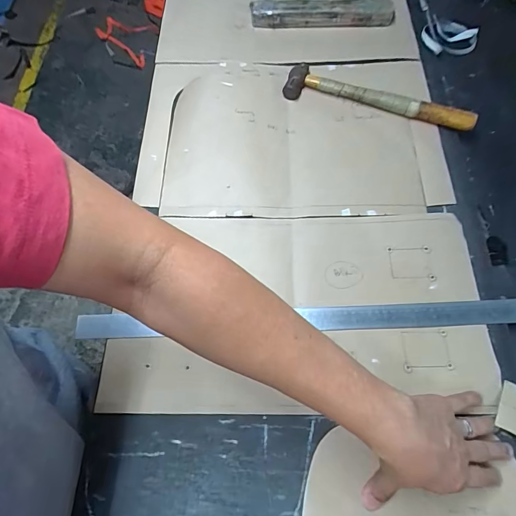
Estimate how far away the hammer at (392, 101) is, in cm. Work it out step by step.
Edges: (286, 81), (478, 116)
Actual span across the line of sight ≈ 32.4 cm
Span in pixels = √((478 - 286)² + (116 - 81)²) = 195 px
Focal length ≈ 360 px
Depth = focal length × actual span / span in pixels = 360 × 32.4 / 195 = 59.8 cm
